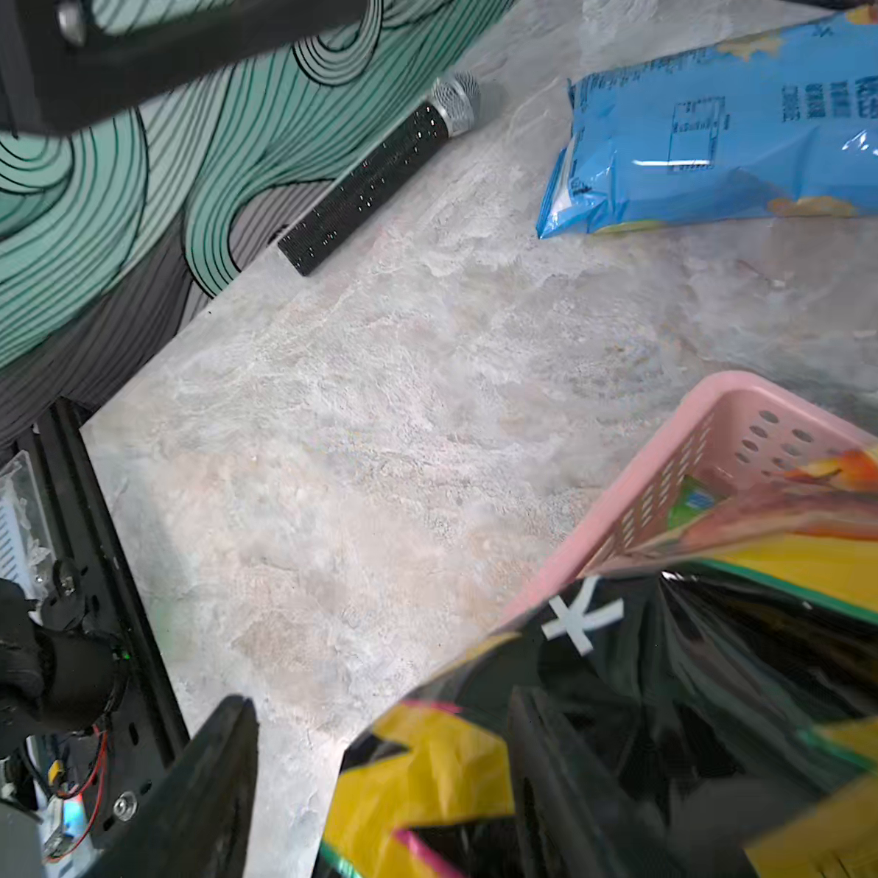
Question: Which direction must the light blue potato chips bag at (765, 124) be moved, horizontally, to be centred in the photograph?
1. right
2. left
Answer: 2

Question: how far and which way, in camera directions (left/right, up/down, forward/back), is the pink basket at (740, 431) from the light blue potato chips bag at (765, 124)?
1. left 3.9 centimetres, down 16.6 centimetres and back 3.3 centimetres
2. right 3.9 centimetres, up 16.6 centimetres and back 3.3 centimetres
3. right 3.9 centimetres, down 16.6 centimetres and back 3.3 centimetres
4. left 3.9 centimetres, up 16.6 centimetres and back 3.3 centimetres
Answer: 1

